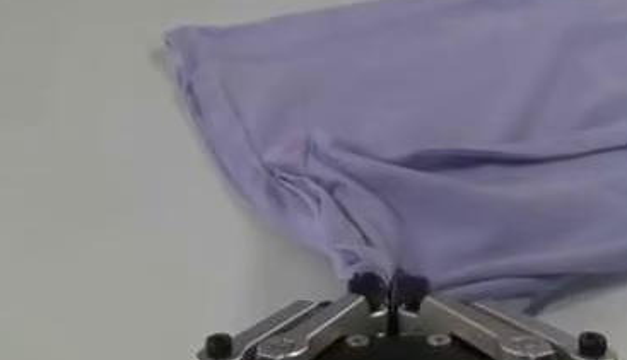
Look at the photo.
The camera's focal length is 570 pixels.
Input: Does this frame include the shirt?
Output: yes
